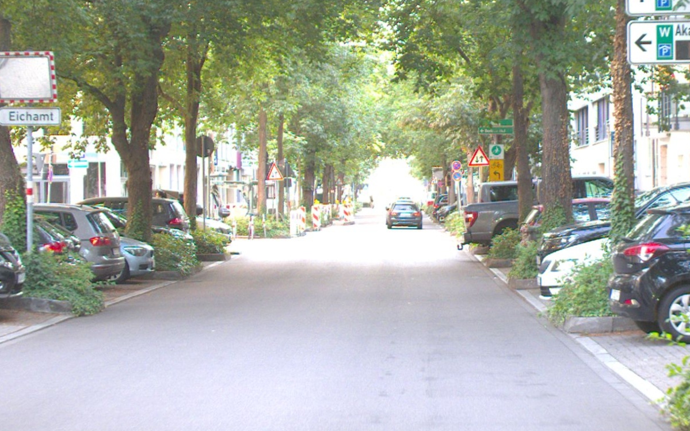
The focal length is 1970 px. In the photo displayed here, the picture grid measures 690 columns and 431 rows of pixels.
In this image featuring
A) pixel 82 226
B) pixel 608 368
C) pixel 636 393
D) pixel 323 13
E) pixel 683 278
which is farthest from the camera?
pixel 323 13

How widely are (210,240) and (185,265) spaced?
4439mm

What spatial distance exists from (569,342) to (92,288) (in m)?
9.41

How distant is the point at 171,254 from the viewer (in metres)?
41.6

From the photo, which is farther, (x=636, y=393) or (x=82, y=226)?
(x=82, y=226)

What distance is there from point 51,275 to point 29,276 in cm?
194

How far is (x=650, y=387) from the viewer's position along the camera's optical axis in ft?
53.3

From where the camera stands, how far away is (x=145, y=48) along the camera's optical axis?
39288mm

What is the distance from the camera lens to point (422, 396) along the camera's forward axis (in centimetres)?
1527

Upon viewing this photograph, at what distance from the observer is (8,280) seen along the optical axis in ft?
85.6

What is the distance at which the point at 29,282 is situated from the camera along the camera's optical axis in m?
26.3

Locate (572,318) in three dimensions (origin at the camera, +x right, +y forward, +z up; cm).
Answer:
(281, 2428, -126)

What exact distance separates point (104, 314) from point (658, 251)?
32.5 ft

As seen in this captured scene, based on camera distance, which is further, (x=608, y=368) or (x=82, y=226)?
(x=82, y=226)

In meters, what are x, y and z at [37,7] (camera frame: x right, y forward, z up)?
(-5.15, 33.33, 3.47)

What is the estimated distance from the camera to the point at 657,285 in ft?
66.6

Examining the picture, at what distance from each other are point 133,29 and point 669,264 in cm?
1811

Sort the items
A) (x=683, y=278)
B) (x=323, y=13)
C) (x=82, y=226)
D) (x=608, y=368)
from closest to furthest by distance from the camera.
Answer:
(x=608, y=368), (x=683, y=278), (x=82, y=226), (x=323, y=13)

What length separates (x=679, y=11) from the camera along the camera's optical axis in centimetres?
2241

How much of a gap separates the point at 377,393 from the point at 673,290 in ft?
18.6

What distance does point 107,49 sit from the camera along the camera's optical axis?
4087 centimetres

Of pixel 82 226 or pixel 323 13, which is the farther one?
pixel 323 13

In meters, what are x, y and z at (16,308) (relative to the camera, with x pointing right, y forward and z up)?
(-4.55, 27.55, -1.28)
